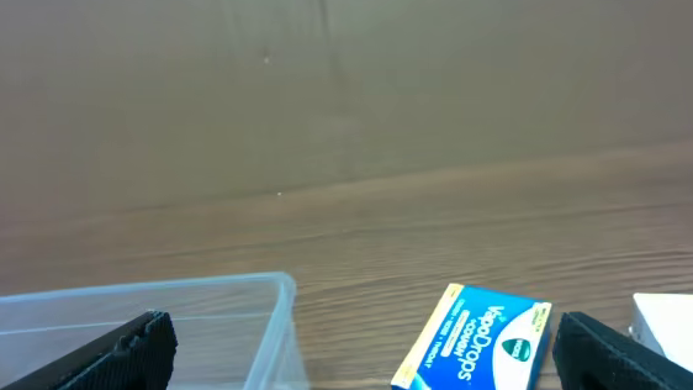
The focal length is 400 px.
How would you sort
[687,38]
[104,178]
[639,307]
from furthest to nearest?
1. [104,178]
2. [687,38]
3. [639,307]

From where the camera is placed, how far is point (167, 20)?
0.588 m

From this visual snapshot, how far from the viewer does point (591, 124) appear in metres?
0.573

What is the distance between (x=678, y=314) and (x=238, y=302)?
11.98 inches

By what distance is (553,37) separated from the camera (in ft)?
1.746

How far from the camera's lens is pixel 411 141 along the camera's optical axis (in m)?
0.619

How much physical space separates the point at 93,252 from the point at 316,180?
0.357 meters

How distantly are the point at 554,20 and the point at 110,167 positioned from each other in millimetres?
739

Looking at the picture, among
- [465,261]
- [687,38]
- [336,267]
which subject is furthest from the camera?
[687,38]

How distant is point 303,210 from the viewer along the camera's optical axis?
59.8cm

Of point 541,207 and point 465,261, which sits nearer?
point 465,261

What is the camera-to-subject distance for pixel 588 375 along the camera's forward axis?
8.0cm

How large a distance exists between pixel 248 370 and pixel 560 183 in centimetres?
43.4

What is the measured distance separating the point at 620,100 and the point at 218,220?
620mm

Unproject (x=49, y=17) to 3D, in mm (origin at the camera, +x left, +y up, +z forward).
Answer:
(446, 267, 606)

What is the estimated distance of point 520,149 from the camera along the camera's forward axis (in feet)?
1.974

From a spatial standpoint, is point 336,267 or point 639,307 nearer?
point 639,307

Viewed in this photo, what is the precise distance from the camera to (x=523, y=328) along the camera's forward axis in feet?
0.920

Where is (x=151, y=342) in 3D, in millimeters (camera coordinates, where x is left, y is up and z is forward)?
(42, -32, 88)

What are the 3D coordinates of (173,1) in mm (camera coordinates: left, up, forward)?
(249, 279, 576)

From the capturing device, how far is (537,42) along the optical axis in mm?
538

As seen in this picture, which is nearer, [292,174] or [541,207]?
[541,207]

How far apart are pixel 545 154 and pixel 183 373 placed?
0.555 m
